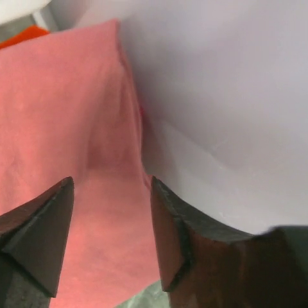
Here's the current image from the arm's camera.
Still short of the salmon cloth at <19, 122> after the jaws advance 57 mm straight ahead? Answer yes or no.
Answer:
no
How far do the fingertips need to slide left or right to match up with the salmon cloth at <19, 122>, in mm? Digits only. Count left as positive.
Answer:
63
